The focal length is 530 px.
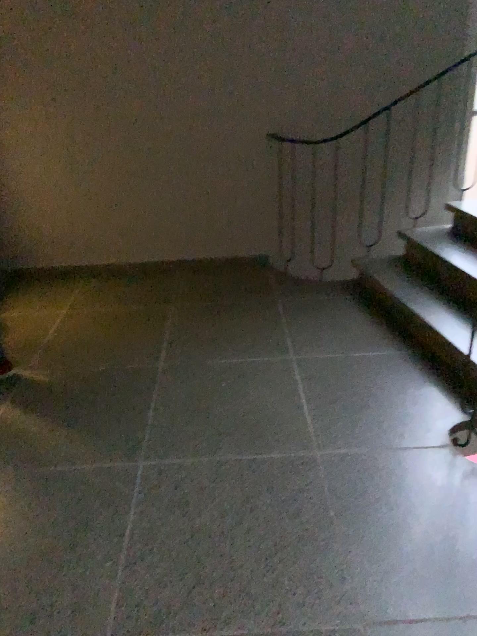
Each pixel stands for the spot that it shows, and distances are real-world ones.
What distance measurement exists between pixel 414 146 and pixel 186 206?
1.65 m

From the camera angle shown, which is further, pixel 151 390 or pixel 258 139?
pixel 258 139

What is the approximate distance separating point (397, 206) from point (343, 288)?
0.86 meters

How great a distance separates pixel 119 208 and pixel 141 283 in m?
0.56

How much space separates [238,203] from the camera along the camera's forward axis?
3.78 meters

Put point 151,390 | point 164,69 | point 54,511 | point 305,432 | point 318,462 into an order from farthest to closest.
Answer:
1. point 164,69
2. point 151,390
3. point 305,432
4. point 318,462
5. point 54,511

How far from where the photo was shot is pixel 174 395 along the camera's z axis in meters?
2.44

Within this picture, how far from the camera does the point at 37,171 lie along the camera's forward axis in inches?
142

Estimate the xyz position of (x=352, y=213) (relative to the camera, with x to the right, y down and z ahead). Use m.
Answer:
(0.84, -0.71, 3.84)

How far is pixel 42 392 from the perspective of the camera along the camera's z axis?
2516 mm

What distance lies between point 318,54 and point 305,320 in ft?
5.70

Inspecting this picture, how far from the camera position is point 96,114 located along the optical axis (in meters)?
3.46

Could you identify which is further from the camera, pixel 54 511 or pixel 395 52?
pixel 395 52

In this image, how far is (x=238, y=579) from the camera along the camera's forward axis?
5.07 feet

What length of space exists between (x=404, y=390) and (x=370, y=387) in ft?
0.51

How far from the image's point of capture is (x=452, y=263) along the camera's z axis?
9.55 ft

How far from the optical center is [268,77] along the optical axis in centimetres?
343

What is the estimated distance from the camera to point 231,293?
11.4 ft

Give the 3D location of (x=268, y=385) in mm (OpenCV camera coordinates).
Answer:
(146, 350, 2492)

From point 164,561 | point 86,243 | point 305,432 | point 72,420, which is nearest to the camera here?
point 164,561

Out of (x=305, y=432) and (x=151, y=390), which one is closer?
(x=305, y=432)

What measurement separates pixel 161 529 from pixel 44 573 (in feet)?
1.21

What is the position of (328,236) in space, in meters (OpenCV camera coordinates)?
(0.67, -0.56, 3.90)
